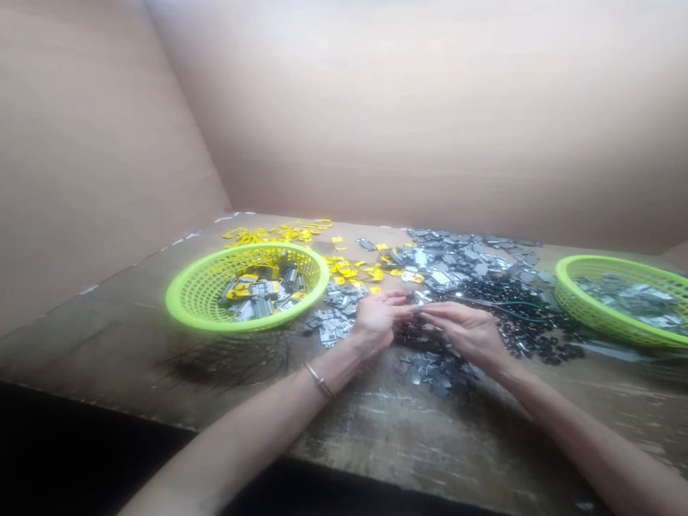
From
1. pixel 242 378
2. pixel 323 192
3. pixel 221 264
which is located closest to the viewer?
pixel 242 378

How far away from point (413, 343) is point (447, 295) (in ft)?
0.449

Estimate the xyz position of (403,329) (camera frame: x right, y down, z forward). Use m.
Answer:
(0.094, 0.148, 0.351)

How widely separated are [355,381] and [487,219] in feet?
1.957

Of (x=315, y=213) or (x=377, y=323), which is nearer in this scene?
(x=377, y=323)

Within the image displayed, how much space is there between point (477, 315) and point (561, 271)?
245 mm

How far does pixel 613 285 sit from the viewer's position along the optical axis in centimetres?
40.4

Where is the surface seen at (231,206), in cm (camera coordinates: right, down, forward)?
(-34.9, -21.6, 72.0)

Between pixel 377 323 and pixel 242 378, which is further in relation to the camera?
pixel 242 378

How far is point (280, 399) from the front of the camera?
224 mm

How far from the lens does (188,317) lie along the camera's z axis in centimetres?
28.8

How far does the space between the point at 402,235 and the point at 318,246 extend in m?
0.233

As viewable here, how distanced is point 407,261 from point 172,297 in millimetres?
407

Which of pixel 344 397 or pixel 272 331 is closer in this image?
pixel 344 397

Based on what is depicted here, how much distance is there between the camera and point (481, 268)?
1.477 feet

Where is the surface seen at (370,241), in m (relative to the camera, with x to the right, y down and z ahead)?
(0.068, -0.056, 0.578)

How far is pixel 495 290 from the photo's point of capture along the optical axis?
0.410 metres

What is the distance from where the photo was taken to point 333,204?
26.03 inches

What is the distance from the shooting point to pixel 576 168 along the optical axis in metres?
0.547

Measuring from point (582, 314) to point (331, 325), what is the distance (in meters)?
0.401

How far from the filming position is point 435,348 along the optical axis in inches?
12.57

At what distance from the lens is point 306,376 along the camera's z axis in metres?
0.237

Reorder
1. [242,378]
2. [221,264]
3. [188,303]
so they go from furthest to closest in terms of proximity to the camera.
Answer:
[221,264], [188,303], [242,378]
